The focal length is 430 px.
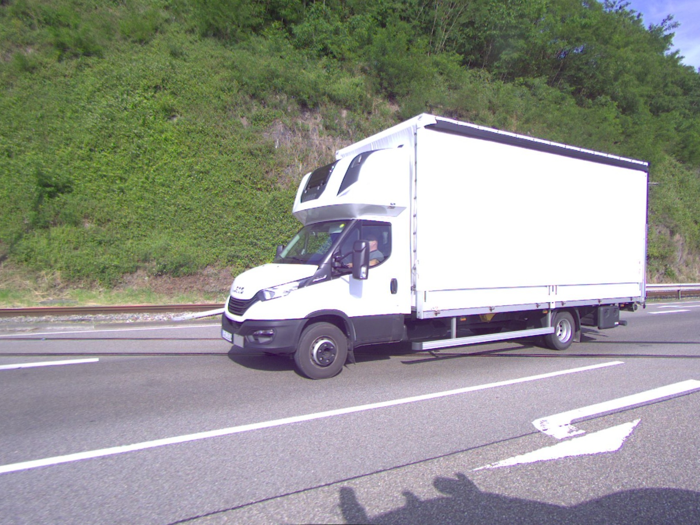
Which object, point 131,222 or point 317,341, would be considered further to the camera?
point 131,222

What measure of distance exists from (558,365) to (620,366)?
1020mm

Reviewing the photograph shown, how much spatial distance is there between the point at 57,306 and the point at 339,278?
12389 mm

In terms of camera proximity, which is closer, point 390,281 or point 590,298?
point 390,281

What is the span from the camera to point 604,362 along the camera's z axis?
7.12m

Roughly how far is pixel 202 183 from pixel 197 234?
358 cm

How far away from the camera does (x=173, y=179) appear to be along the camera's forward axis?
2162cm

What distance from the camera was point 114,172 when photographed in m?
20.8

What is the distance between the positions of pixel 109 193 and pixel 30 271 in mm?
5476

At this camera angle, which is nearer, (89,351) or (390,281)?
(390,281)

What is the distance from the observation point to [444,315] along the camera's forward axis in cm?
750

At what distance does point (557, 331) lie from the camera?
866cm

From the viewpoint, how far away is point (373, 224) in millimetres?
6819

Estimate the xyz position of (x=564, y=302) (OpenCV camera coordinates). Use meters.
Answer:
(3.95, 0.71, 8.05)

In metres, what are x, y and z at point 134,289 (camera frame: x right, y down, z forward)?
(-8.10, 0.98, 15.92)

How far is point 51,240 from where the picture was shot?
16.7 m

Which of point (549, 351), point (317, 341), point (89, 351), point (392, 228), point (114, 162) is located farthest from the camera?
point (114, 162)

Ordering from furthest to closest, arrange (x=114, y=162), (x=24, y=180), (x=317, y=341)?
(x=114, y=162) → (x=24, y=180) → (x=317, y=341)

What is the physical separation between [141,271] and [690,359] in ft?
54.4

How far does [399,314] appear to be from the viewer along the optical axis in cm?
635

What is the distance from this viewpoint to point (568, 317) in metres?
8.33

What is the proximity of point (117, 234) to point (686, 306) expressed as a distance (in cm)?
2256

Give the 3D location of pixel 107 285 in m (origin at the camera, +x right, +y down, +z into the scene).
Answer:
(-9.04, 0.80, 15.81)
